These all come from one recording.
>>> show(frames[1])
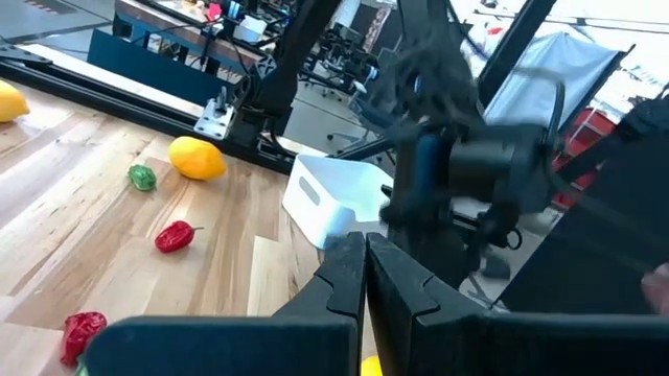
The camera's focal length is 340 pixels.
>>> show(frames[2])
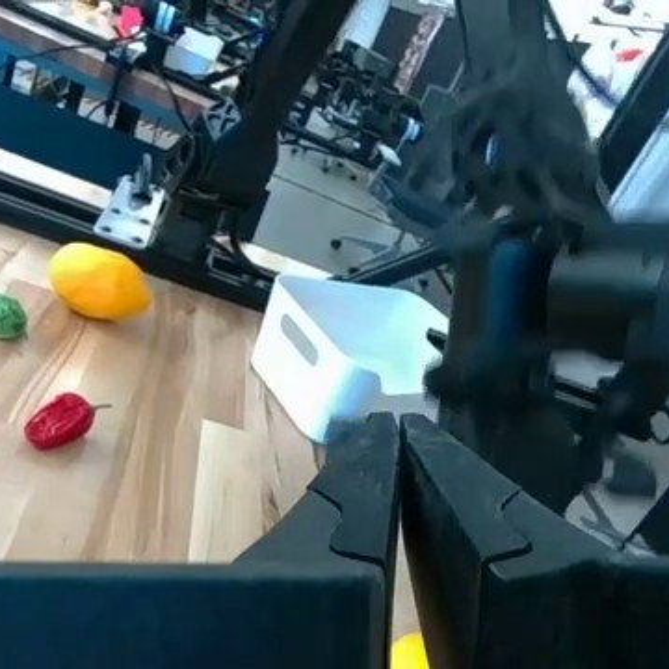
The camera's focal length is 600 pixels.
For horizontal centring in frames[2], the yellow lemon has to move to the right.
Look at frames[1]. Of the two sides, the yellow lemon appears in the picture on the left.
